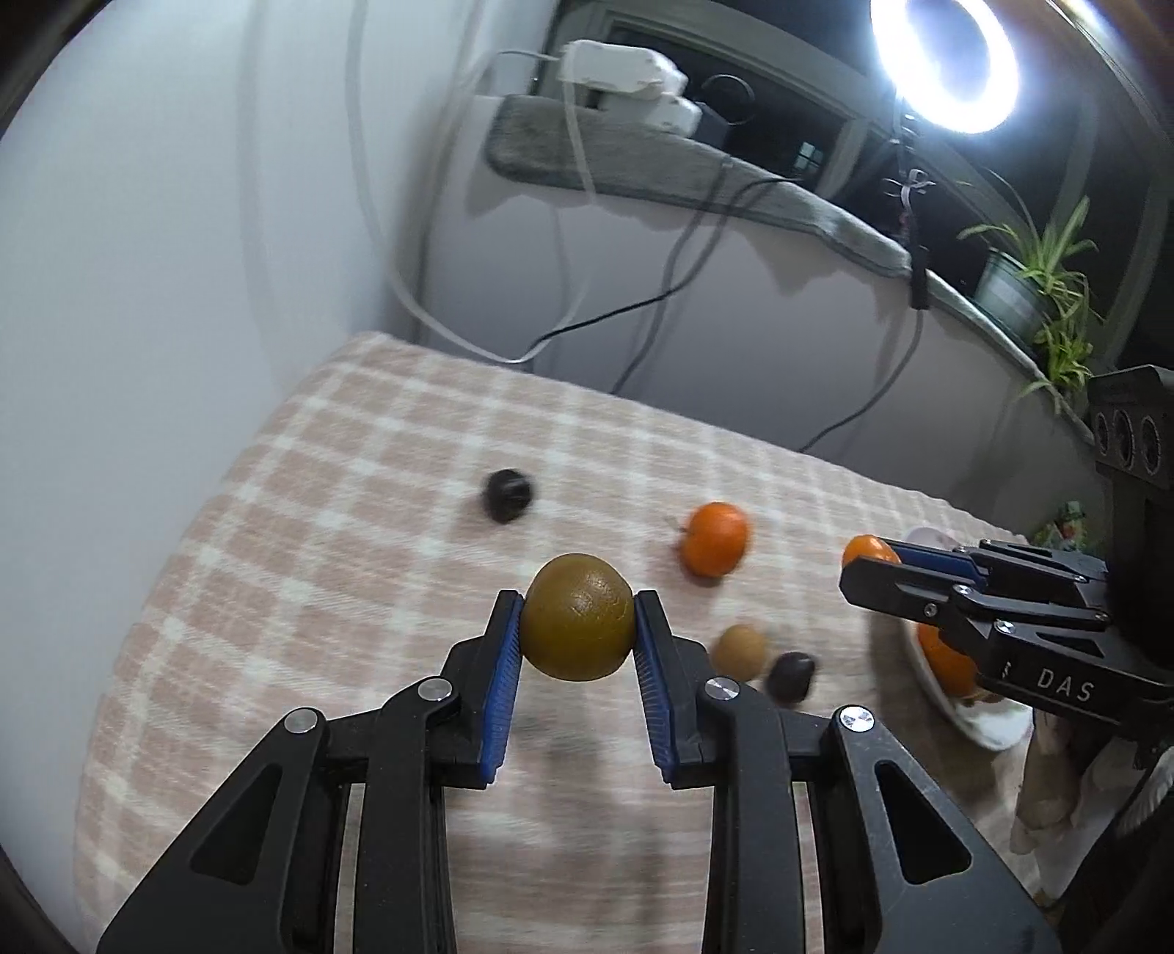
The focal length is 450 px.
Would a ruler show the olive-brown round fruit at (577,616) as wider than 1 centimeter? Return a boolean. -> True
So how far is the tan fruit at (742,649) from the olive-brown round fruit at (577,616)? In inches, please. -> 4.3 inches
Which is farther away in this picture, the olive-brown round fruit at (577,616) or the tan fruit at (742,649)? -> The tan fruit
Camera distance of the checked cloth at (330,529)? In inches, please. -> 7.3 inches
